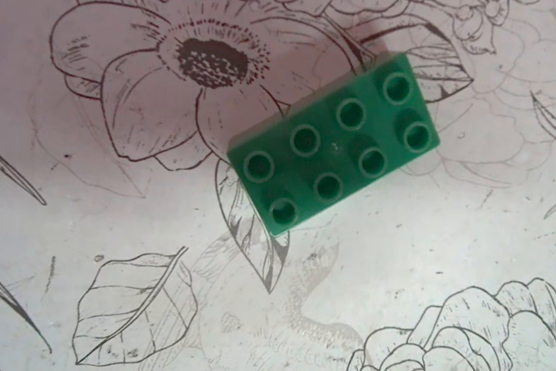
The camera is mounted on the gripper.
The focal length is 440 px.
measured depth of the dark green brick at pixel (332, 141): 14.0cm.
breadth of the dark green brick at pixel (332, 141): 3.2cm.
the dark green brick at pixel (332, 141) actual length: 6.3cm.
